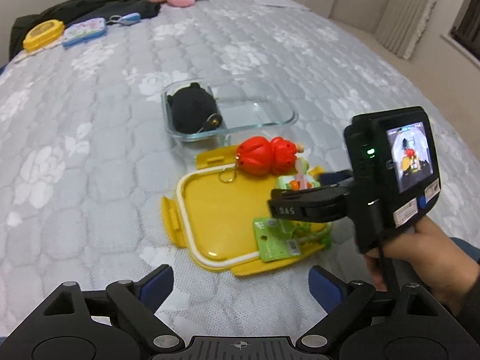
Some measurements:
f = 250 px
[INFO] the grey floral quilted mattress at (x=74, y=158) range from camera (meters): 0.32
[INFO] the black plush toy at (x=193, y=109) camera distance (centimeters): 32
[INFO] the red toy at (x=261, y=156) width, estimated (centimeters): 4
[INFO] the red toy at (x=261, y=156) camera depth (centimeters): 31
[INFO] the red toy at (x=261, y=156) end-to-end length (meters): 0.08
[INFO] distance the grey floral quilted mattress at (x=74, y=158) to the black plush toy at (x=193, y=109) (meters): 0.20
